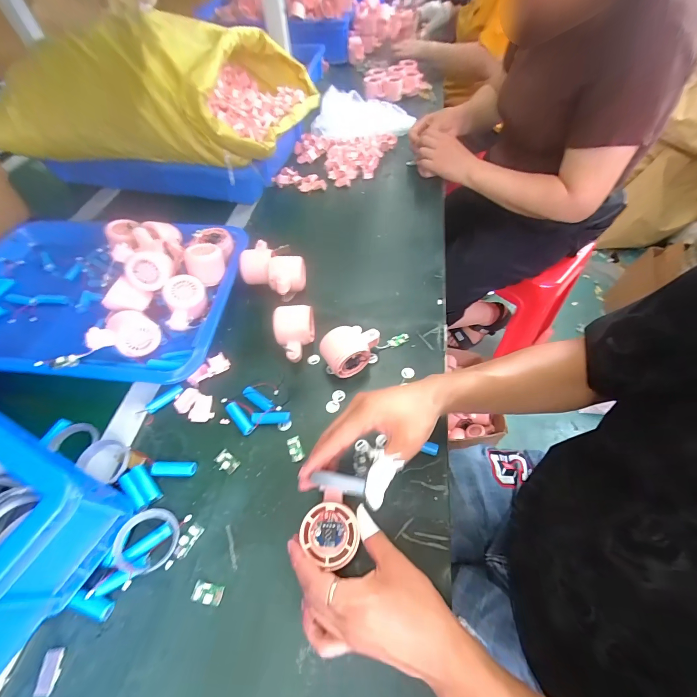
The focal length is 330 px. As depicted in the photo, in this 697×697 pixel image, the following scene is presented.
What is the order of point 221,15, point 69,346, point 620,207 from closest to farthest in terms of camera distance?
point 69,346 → point 620,207 → point 221,15

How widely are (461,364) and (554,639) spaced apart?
0.770 metres

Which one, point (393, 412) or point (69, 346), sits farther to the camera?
point (69, 346)

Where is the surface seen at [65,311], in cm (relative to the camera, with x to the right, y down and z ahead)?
(-45.6, -5.9, 52.8)

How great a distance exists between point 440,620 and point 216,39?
3.273 feet

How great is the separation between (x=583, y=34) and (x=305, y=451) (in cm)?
80.3

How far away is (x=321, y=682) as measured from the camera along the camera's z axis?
0.288 m

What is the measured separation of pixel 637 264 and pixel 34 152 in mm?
1722

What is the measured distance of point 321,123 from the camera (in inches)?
32.40

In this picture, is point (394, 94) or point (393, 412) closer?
point (393, 412)

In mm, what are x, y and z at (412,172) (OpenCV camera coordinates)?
(141, -390, 724)

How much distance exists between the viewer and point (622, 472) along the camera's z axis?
32.2 centimetres

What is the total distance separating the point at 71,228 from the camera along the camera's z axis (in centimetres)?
61.9

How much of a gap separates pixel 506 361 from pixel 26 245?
837 mm

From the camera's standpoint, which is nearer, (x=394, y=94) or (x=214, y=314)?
(x=214, y=314)

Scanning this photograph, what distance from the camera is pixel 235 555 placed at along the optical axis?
0.350m

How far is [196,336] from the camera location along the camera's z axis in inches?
19.75

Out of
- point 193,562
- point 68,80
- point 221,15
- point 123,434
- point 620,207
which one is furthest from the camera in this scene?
point 221,15

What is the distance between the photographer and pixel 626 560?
0.867ft

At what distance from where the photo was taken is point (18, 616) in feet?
0.936

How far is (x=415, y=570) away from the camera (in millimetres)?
302

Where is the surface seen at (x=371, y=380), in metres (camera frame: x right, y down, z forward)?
(0.032, 0.045, 0.469)

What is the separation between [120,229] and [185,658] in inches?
23.63
